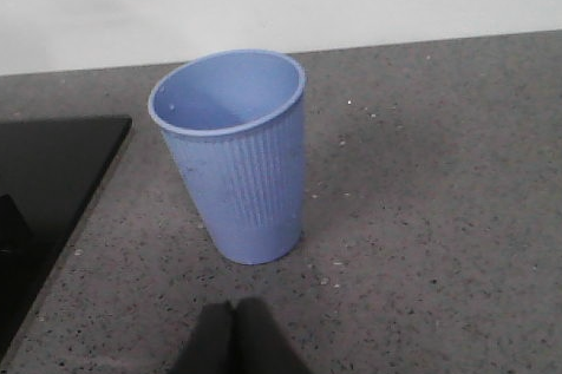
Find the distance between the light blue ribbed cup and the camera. 34.2 centimetres
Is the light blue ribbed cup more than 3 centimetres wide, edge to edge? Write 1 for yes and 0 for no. 1
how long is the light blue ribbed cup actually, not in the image 11.9 centimetres
